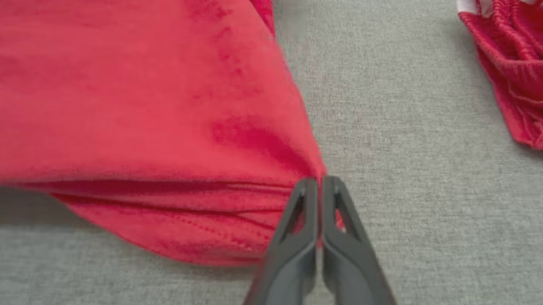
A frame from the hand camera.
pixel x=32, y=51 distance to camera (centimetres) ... 15
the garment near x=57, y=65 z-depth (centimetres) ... 15
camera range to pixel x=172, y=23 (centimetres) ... 17
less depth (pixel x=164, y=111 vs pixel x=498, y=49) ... pixel x=164, y=111
